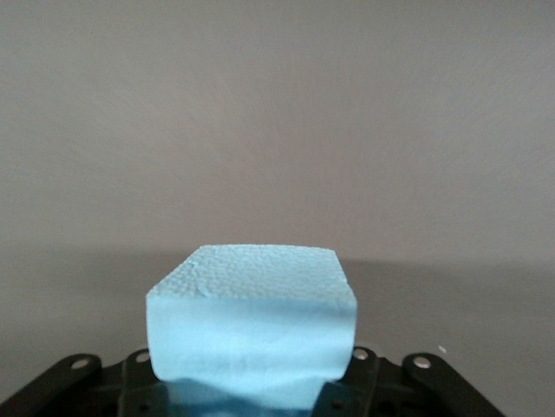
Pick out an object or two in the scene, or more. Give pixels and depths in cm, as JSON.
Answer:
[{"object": "blue block", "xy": [251, 322], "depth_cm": 9.3}]

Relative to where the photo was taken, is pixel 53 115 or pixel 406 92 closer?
pixel 406 92

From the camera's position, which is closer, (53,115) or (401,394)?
(401,394)

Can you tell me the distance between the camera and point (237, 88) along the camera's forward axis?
237 mm

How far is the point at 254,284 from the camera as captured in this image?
104mm

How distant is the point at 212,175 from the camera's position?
24.3 cm

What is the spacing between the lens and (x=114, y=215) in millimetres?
253

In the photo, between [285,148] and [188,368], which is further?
[285,148]

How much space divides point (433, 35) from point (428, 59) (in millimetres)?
16

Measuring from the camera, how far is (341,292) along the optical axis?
10.2 centimetres

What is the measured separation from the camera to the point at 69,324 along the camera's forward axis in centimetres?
26.2

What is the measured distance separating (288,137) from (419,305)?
14.9cm

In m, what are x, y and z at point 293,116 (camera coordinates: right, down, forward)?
(0.010, -0.065, 0.234)

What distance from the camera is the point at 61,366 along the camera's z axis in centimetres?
10.8

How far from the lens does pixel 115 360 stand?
0.260 meters

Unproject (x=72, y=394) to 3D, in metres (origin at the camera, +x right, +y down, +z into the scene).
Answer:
(-0.060, 0.053, 0.096)

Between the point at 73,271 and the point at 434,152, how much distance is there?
28.1cm

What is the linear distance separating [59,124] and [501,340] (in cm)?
35.7
